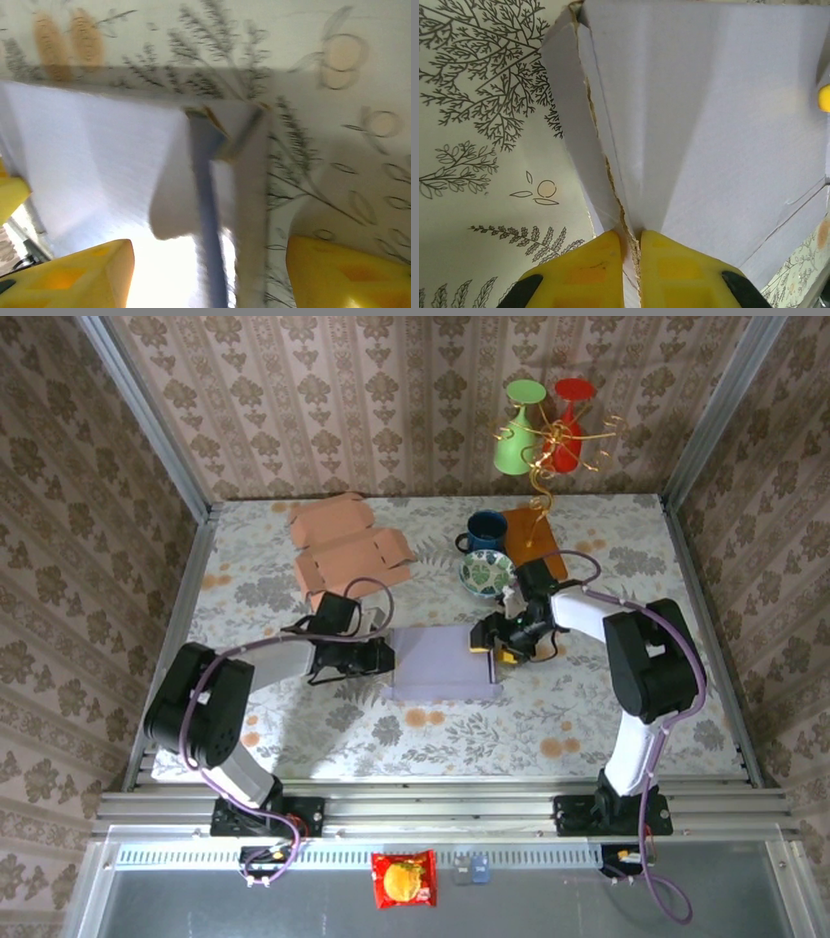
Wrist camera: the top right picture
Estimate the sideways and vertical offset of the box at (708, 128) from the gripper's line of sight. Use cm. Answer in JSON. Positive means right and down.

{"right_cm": 3.6, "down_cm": -3.2}

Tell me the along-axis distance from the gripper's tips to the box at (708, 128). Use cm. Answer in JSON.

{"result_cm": 4.1}

